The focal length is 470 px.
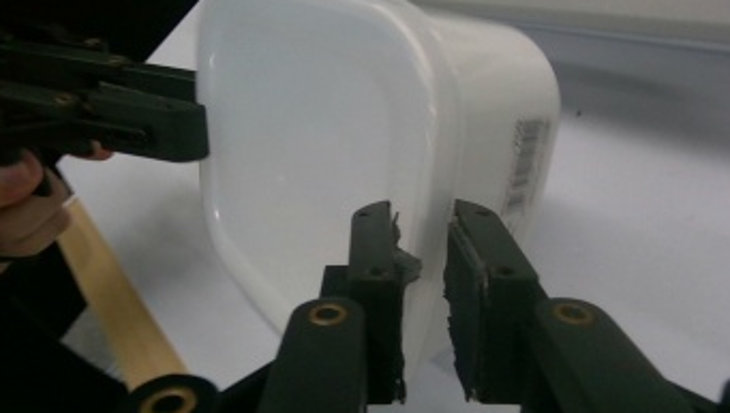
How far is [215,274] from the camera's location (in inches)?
10.46

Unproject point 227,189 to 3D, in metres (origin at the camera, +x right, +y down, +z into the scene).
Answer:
(-0.056, -0.007, 0.193)

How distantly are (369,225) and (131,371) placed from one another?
0.261 m

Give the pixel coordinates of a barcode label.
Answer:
(527, 165)

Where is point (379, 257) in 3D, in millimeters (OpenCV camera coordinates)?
(3, 9, 84)

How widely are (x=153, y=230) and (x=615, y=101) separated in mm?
285

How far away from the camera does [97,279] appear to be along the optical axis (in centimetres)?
36.2

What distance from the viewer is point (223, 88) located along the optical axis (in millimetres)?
178

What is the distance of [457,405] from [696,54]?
16.6 centimetres

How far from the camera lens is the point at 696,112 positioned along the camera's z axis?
0.556ft

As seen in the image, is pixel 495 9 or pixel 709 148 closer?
pixel 709 148

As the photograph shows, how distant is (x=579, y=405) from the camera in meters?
0.053

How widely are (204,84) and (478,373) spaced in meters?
0.154

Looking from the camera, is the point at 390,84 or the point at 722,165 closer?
the point at 390,84

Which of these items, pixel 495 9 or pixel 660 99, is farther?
pixel 495 9

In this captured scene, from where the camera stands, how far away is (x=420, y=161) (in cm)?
10.3

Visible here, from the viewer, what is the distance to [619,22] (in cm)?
19.3

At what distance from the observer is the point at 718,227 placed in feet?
0.486
